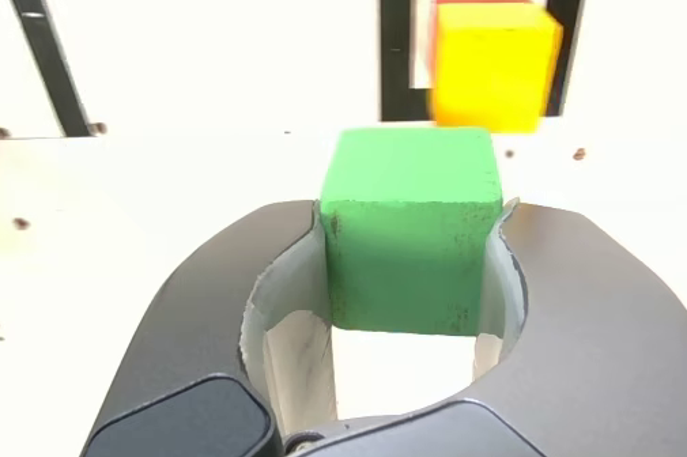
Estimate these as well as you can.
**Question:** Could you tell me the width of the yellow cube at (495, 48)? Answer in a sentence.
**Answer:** From the image, the width of the yellow cube at (495, 48) is estimated at 4.4 cm.

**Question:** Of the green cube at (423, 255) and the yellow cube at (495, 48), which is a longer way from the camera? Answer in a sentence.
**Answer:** Between the green cube at (423, 255) and the yellow cube at (495, 48), the object deeper in the scene is the yellow cube.

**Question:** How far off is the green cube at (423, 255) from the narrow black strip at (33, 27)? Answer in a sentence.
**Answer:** The estimated distance from the green cube at (423, 255) to the narrow black strip at (33, 27) is 27.4 cm.

